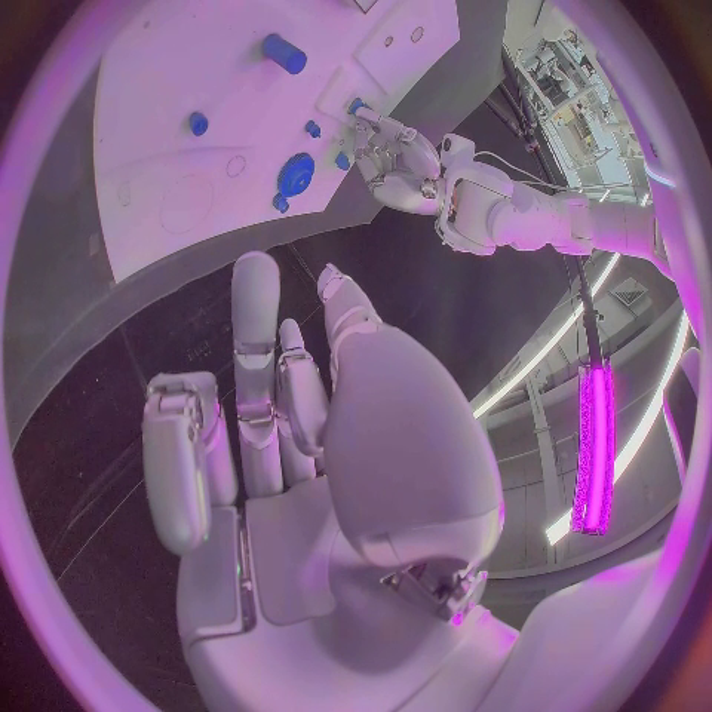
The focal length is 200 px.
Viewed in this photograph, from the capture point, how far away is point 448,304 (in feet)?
3.24

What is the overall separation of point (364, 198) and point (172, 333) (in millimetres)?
760

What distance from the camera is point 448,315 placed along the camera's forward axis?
3.302 ft

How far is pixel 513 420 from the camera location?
227.9 centimetres

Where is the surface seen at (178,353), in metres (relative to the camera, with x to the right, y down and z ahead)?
(-0.624, -0.007, 0.571)

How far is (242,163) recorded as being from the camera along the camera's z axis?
0.16 meters

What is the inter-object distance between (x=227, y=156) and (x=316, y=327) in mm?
800

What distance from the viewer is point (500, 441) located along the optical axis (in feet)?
7.46

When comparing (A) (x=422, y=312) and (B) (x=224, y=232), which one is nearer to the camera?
(B) (x=224, y=232)

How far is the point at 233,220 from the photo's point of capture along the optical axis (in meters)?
0.23

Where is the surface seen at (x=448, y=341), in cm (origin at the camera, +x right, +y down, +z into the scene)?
(56.0, -6.4, 105.8)

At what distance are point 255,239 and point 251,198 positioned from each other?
96 mm

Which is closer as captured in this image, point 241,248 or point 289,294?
point 241,248

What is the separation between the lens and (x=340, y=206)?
45.8 centimetres

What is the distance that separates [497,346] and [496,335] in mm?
60

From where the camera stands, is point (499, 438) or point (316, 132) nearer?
point (316, 132)

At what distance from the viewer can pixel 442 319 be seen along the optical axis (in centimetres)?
102.0

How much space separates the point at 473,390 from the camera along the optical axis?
1138 mm

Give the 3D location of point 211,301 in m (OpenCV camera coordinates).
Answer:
(-0.563, -0.176, 0.688)

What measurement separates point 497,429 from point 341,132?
10.477 ft

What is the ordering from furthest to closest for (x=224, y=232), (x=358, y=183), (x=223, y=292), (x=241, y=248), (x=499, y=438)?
(x=499, y=438) > (x=223, y=292) > (x=358, y=183) > (x=241, y=248) > (x=224, y=232)

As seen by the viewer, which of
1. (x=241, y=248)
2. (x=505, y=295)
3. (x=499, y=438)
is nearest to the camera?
(x=241, y=248)

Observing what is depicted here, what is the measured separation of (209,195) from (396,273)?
892 mm
